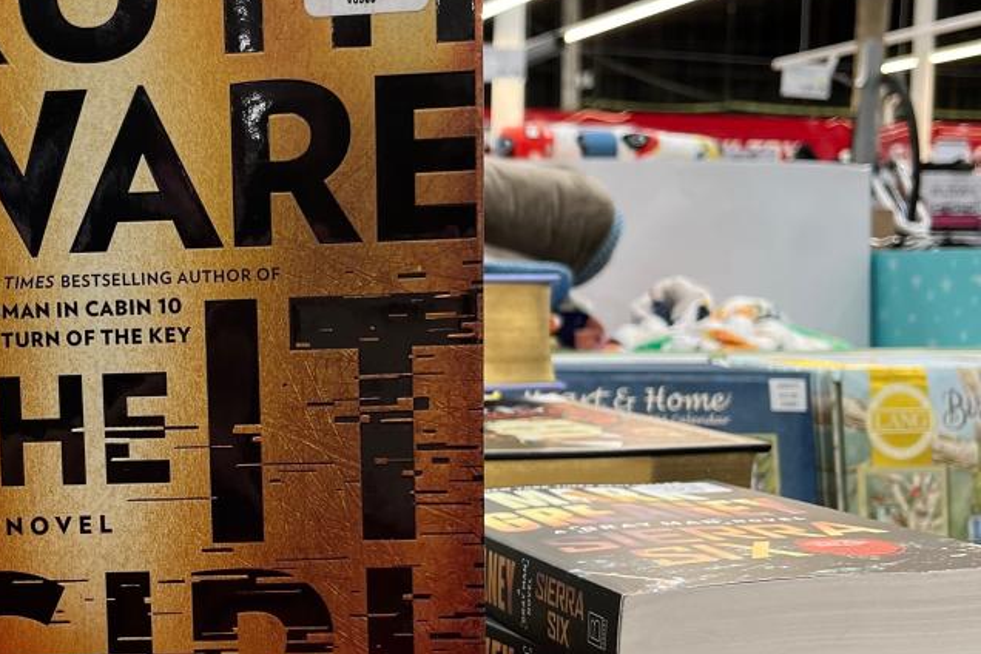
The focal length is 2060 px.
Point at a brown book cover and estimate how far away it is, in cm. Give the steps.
Position in the image: (603, 446)
Endpoints: (483, 437), (764, 449)
Span in pixels = sqrt((764 - 483)^2 + (449 - 437)^2) = 281 px
Physical span: about 14.3 cm
Distance from the camera = focal length * physical span / span in pixels = 2060 * 14.3 / 281 = 104.8 cm
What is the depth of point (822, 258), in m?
2.545
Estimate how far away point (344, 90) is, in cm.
65.2
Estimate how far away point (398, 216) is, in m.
0.654
